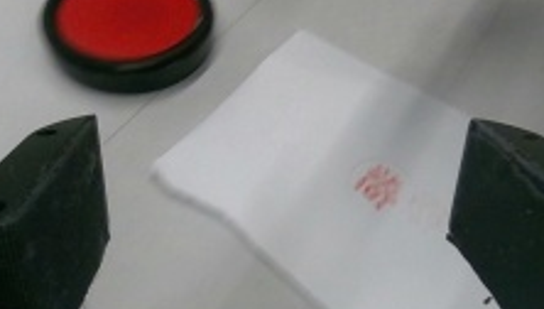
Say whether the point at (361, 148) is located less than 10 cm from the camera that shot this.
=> no
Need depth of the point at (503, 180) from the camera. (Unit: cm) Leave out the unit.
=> 8.8
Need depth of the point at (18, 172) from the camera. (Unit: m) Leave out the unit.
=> 0.078
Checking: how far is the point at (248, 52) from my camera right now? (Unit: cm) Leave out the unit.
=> 22.7
